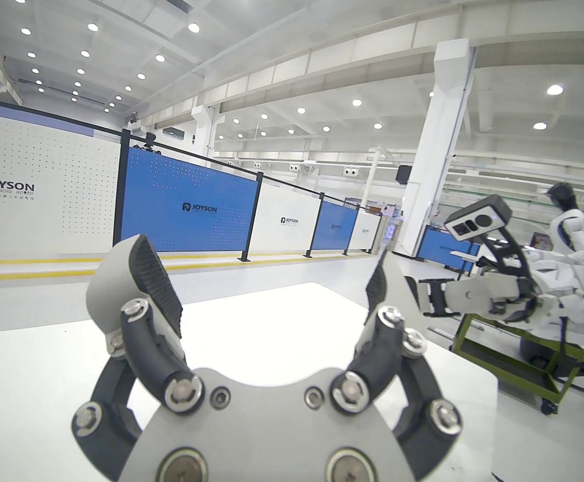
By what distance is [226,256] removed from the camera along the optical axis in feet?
9.133

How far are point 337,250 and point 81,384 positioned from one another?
4.669m

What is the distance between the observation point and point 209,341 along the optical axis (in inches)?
16.63

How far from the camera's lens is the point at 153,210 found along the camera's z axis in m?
1.924

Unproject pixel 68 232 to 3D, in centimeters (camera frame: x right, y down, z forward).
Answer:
(-173.5, -6.8, 150.7)

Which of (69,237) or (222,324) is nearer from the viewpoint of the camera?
(222,324)

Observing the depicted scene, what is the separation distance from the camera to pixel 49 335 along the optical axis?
311 millimetres

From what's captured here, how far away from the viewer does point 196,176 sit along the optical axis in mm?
2145

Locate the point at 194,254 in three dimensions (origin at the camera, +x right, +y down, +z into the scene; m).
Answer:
(-1.105, 0.149, 2.411)

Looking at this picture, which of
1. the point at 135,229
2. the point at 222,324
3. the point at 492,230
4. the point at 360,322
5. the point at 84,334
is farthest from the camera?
the point at 135,229

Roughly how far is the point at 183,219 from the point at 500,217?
2336 mm

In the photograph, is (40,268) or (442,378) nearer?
(442,378)

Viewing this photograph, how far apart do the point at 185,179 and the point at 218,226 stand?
628 mm

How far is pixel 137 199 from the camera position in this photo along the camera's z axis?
180.2 centimetres

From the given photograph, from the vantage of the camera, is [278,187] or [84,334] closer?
[84,334]

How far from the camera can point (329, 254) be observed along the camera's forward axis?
459.3 cm

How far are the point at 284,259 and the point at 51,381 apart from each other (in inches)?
122.98

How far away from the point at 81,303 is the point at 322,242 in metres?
3.563

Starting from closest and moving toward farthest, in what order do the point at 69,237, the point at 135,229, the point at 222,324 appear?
the point at 222,324
the point at 69,237
the point at 135,229

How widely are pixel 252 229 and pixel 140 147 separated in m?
1.521

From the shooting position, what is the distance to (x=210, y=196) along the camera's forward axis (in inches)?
91.06

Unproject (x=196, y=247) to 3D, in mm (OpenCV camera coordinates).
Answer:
(-1048, 69, 2358)

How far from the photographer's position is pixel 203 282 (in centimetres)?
195.4
